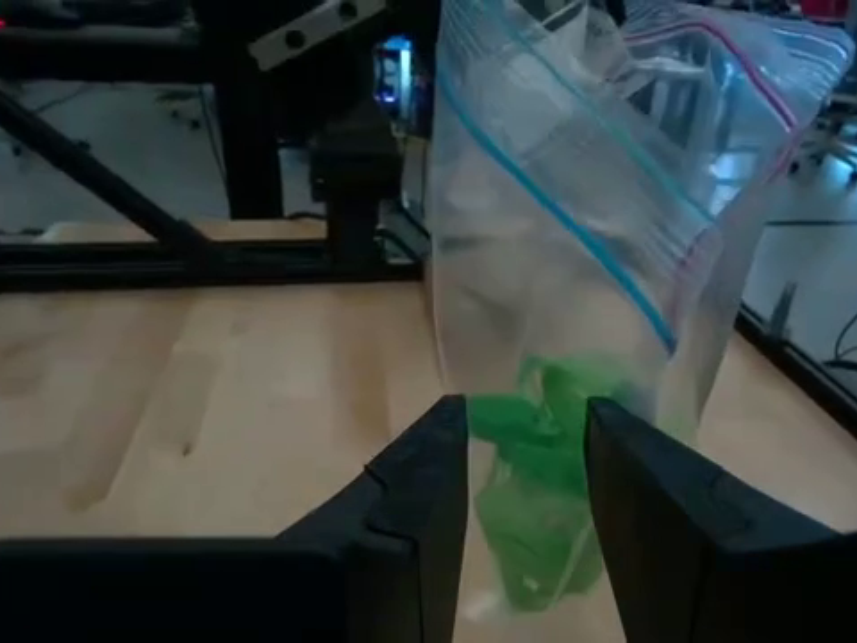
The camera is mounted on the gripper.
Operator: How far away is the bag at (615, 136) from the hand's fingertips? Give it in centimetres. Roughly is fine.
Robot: 7 cm
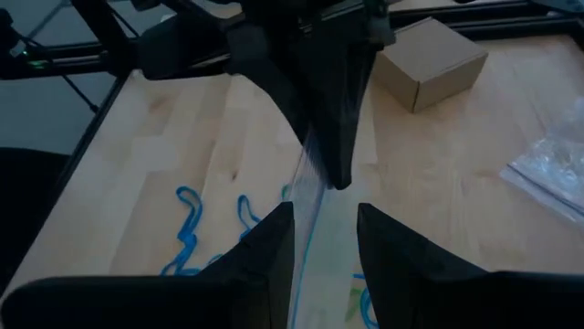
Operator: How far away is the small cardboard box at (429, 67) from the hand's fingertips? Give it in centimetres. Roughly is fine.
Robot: 33 cm
